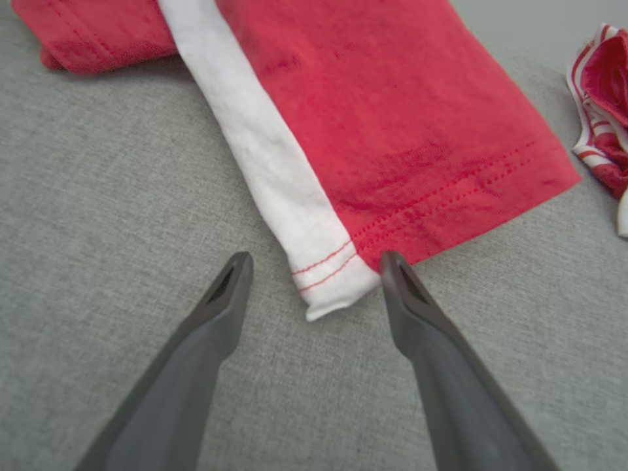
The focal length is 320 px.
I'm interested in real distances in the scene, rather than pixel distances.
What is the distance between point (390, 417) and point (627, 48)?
0.254m

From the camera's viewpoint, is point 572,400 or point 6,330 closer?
point 6,330

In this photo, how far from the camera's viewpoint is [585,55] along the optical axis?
23.6cm

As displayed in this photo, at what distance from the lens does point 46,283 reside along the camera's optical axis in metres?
0.098

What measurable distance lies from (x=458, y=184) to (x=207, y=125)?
0.338 ft

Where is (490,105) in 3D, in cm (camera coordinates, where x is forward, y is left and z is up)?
(10.6, -5.8, 4.3)

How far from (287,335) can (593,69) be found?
0.863ft

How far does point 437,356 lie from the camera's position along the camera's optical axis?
0.072m

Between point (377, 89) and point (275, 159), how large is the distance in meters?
0.043

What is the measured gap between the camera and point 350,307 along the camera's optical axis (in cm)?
11.3

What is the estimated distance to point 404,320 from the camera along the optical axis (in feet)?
0.272

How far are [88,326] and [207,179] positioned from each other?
2.52 inches

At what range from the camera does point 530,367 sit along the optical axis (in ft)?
0.383

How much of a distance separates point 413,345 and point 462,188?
54mm

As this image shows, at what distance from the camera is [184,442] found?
60 mm

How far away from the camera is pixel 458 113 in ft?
0.350

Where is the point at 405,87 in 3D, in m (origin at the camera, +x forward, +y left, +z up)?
(0.111, -0.031, 0.051)

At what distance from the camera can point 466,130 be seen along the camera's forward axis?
10.6 cm

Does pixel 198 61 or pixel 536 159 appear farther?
pixel 198 61

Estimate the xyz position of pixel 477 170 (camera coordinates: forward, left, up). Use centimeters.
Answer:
(10.5, -5.3, 2.1)

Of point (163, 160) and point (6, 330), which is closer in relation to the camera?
point (6, 330)
